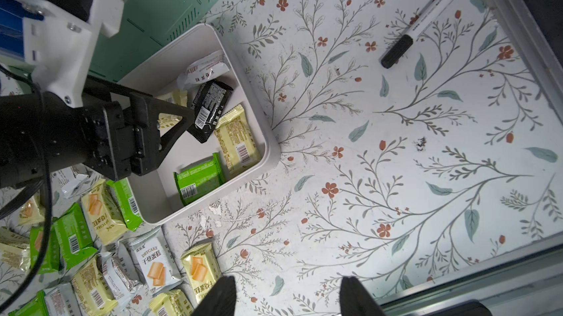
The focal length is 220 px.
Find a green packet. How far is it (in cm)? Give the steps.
Location: (198, 178)
Edges: (178, 190), (221, 168)
Apparent size = sqrt((221 - 178)^2 + (190 - 168)^2) = 48 px
Physical size ≈ 7.0 cm
Distance from the camera = focal length * physical size / apparent size = 220 * 7.0 / 48 = 32.1 cm
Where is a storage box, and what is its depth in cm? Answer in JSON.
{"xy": [255, 107], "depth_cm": 28.9}
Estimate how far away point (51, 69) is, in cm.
17.1
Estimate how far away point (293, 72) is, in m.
0.309
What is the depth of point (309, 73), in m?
0.304
